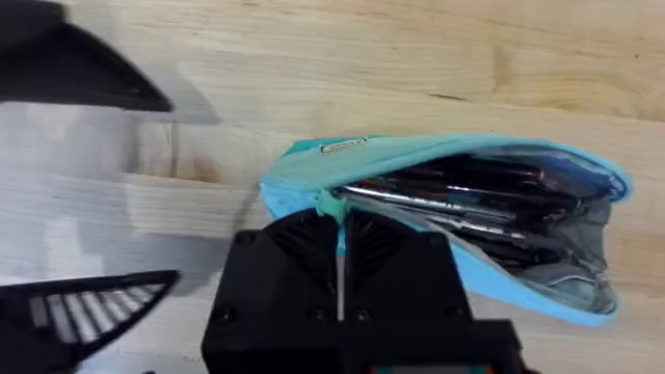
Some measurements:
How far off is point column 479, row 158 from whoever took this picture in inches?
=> 10 in
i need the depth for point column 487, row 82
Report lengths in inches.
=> 12 in
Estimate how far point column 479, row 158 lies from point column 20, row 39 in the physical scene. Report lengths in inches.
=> 10 in
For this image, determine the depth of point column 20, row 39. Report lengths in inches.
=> 7 in
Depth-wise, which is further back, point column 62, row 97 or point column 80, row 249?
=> point column 80, row 249
